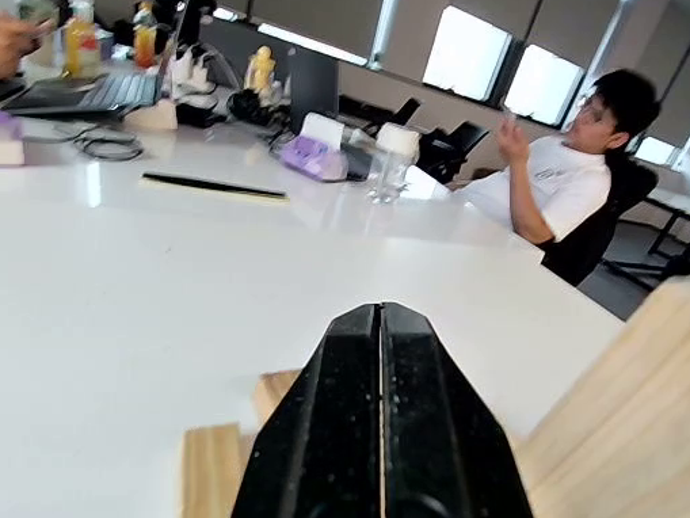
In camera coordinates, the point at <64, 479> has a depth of 227 millimeters.
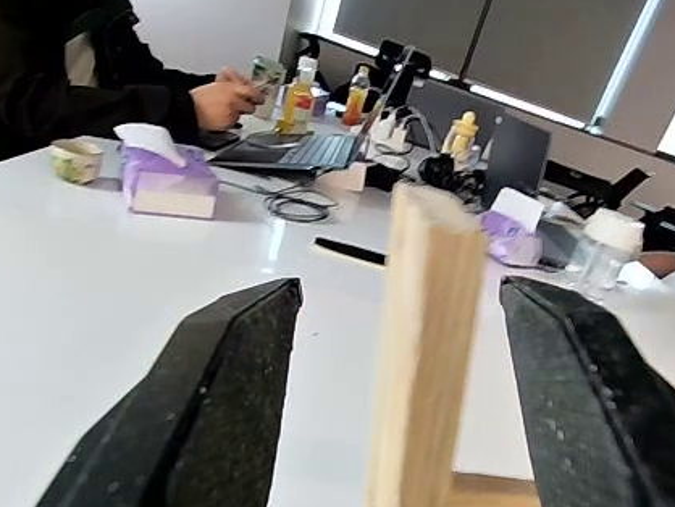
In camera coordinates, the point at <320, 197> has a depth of 876 millimeters.
